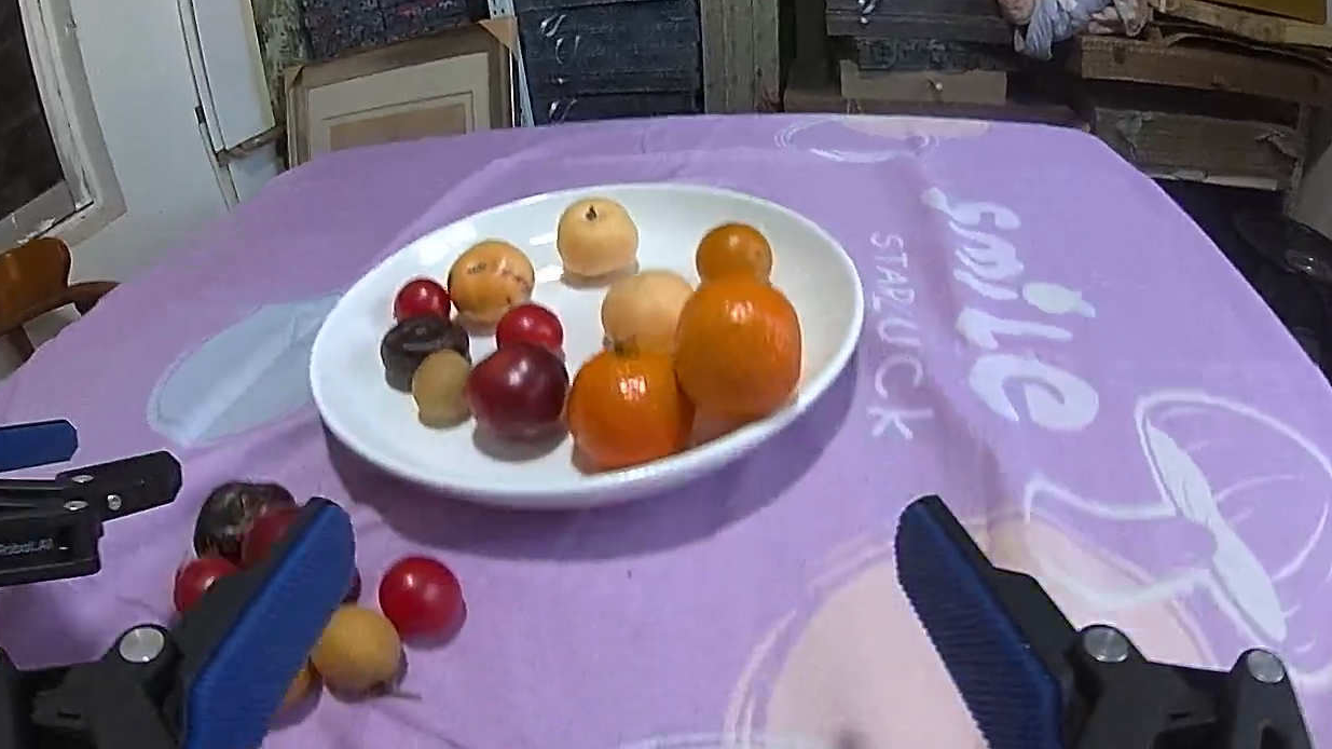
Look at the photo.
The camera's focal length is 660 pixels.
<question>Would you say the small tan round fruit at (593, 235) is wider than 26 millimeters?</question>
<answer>Yep.</answer>
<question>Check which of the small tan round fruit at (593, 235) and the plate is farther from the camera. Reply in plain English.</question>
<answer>Comparing the small tan round fruit at (593, 235) with the plate, the object at greater depth is the small tan round fruit.</answer>
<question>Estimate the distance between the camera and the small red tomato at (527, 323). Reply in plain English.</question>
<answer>The small red tomato at (527, 323) is at a depth of 295 millimeters.</answer>
